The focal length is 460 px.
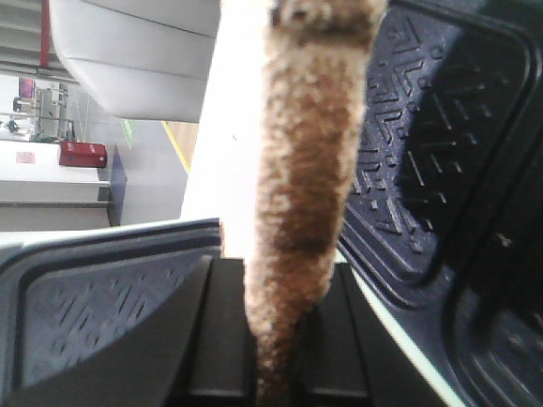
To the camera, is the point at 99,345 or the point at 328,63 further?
the point at 99,345

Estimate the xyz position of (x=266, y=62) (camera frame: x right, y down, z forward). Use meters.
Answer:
(-0.001, -0.020, 0.064)

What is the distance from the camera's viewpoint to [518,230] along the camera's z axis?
159mm

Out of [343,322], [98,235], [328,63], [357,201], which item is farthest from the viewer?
[98,235]

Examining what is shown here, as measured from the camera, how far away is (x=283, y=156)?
70 millimetres

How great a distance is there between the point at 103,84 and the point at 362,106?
126.4 cm

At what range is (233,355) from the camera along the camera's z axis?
0.082m

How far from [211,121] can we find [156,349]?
1.746ft

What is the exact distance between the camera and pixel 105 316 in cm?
23.1

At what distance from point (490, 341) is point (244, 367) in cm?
12.5

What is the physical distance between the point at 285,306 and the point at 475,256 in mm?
114

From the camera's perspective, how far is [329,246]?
0.081 metres

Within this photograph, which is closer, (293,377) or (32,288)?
(293,377)

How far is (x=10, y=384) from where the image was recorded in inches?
7.87

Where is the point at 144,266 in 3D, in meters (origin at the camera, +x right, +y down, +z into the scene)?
(-0.069, 0.035, 0.255)

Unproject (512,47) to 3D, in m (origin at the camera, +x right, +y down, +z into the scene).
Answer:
(0.085, -0.055, 0.161)

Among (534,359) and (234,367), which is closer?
(234,367)

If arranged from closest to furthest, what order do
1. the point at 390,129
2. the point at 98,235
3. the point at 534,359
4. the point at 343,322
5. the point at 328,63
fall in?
the point at 328,63 → the point at 343,322 → the point at 534,359 → the point at 390,129 → the point at 98,235

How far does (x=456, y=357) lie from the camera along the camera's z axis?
0.591 feet

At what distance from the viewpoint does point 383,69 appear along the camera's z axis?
0.227 m

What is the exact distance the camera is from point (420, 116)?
0.201 m

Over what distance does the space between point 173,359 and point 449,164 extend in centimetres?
14.7
